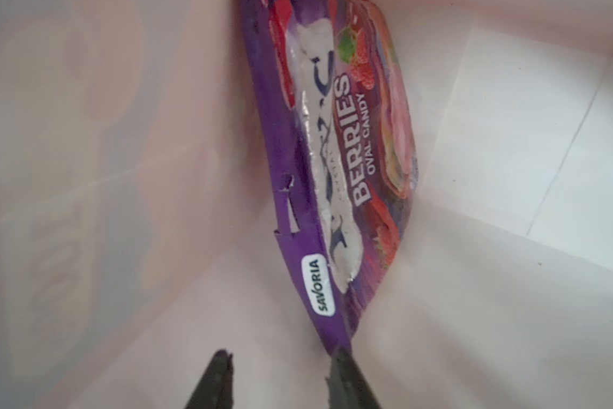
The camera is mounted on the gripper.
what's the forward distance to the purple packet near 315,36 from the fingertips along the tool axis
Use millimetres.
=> 62
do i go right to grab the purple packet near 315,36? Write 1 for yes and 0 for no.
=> 1
